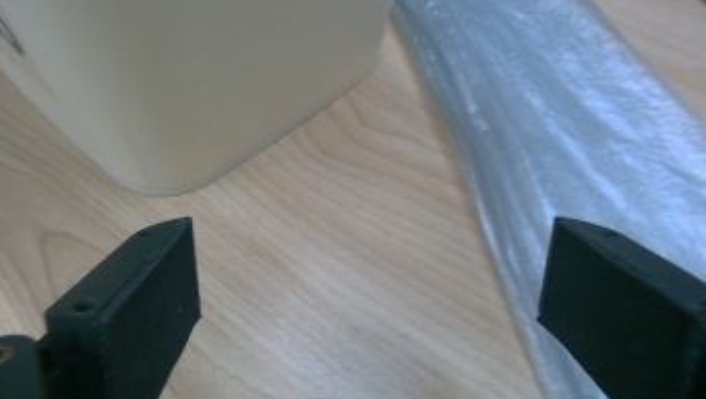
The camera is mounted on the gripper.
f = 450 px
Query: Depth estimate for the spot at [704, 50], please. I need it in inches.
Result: 10.3 in
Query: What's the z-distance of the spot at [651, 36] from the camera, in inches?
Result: 10.5 in
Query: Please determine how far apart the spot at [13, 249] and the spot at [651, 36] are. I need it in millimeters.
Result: 327 mm
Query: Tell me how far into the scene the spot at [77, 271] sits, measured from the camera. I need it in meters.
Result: 0.140 m
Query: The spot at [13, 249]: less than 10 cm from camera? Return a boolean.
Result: False
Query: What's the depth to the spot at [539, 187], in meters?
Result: 0.175 m
